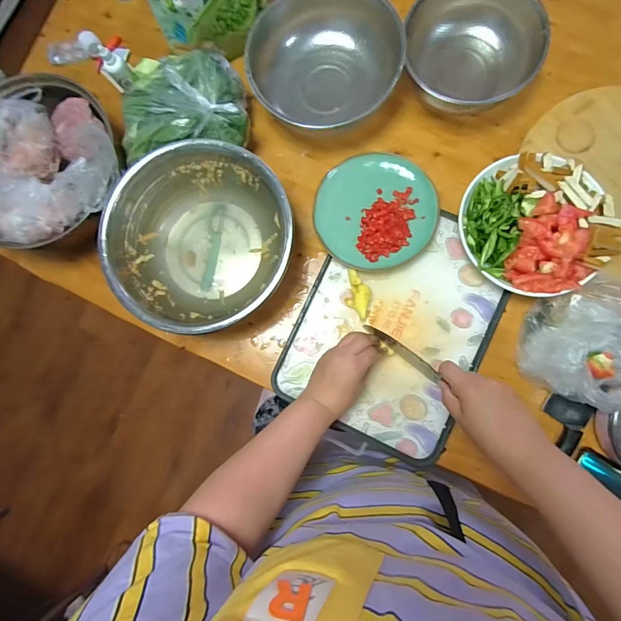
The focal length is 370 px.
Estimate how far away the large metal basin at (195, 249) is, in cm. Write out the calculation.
Endpoints: (97, 237), (293, 237)
True span ≈ 31.4 cm
Apparent span = 293 - 97 = 196 px
Distance from the camera = focal length · true span / apparent span = 370 · 31.4 / 196 = 59.3 cm
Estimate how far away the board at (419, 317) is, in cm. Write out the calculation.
Endpoints: (450, 213), (349, 430)
True span ≈ 37.9 cm
Apparent span = √((450 - 349)² + (430 - 213)²) = 239 px
Distance from the camera = focal length · true span / apparent span = 370 · 37.9 / 239 = 58.7 cm
